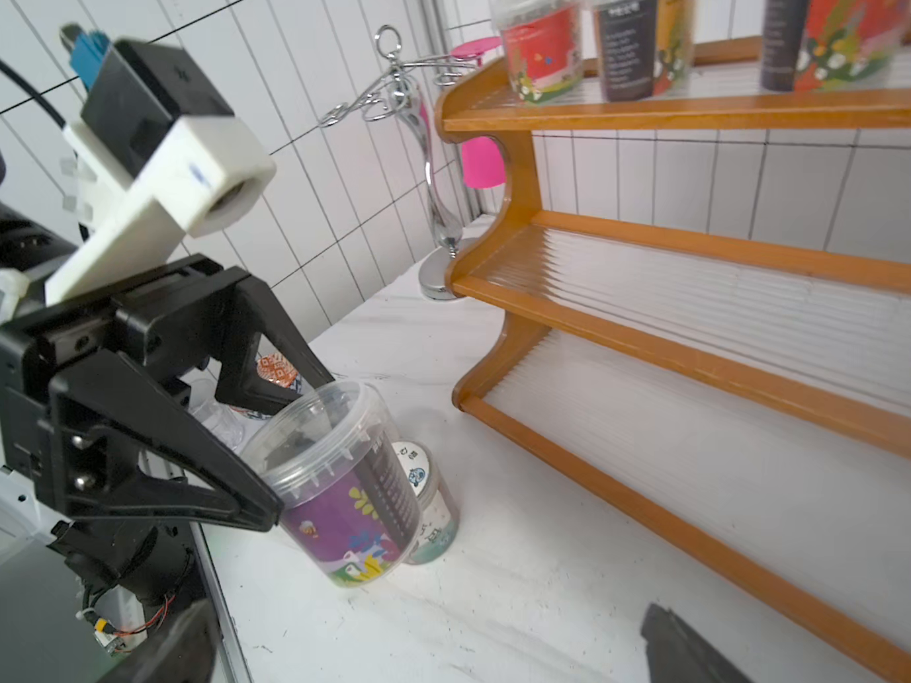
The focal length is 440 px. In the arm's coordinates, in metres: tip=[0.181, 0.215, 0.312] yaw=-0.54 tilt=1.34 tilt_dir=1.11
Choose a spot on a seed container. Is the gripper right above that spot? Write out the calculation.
Seed container: pixel (343, 481)
Where the gripper would land: below the image
Gap right in the image ≈ -0.035 m
Gap up in the image ≈ 0.057 m
Image right, in the arm's axes = (cos(yaw), sin(yaw)) = (cos(-0.54), sin(-0.54)) = (0.858, -0.514)
Image up, in the arm's axes = (-sin(yaw), cos(yaw)) = (0.514, 0.858)
Move = gap right * image right + gap up * image up = -0.035 * (0.858, -0.514) + 0.057 * (0.514, 0.858) = (-0.001, 0.067) m
Target = tip + move = (0.181, 0.215) + (-0.001, 0.067) = (0.180, 0.282) m
Length of the move = sqrt((-0.001)^2 + 0.067^2) = 0.067 m
Lined up (within 0.02 m)? 0.067 >= 0.02, so no
